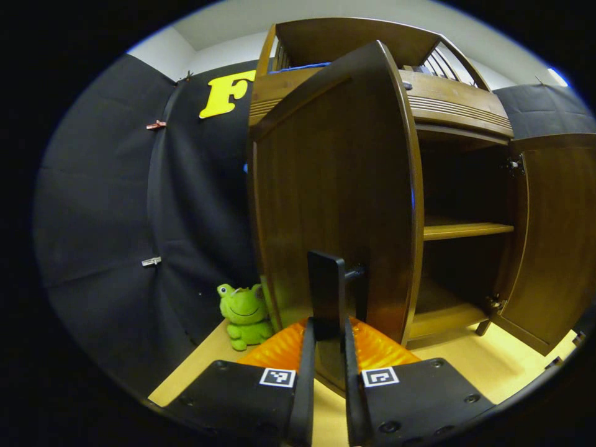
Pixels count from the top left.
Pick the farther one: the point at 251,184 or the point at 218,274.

The point at 218,274 is deeper.

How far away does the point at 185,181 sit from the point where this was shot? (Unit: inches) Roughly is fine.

It's roughly 31 inches from the lens.

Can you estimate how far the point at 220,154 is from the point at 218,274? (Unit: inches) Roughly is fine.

About 24 inches apart.

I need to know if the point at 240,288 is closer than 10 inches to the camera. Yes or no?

No

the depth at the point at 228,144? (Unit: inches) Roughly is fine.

Its depth is about 30 inches.

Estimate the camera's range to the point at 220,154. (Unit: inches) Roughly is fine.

Close to 31 inches.

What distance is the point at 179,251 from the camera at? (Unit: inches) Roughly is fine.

The depth is 33 inches.

